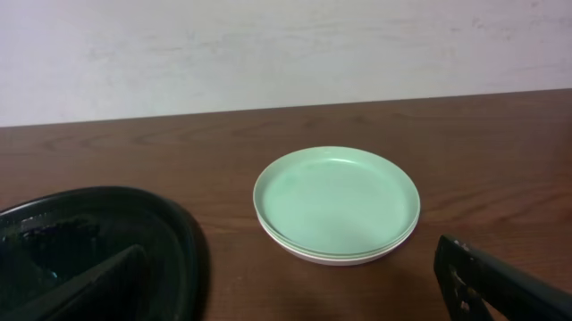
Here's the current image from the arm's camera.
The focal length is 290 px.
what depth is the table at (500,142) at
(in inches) about 17.0 inches
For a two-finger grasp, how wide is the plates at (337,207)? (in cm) about 18.0 centimetres
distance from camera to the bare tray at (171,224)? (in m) about 0.337 metres
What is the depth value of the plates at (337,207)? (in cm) about 34.2 centimetres
